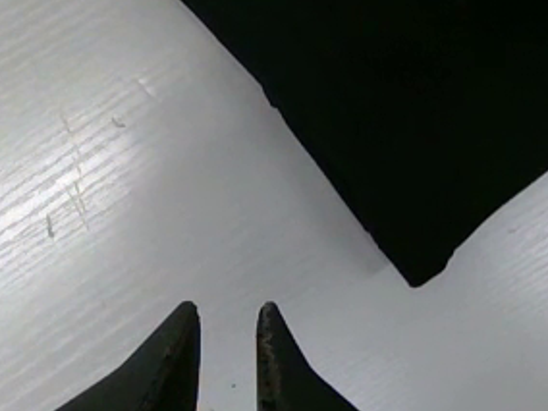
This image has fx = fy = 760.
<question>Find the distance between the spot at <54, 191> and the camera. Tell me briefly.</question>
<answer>Approximately 295 mm.</answer>
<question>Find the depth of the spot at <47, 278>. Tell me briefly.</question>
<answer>297 mm from the camera.</answer>
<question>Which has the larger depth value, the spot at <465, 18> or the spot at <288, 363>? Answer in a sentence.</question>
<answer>The spot at <465, 18> is deeper.</answer>
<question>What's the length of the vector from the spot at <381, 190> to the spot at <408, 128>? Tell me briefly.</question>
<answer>Looks like 27 mm.</answer>
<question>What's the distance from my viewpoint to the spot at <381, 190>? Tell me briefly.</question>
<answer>About 310 mm.</answer>
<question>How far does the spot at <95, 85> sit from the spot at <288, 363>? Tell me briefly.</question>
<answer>About 209 mm.</answer>
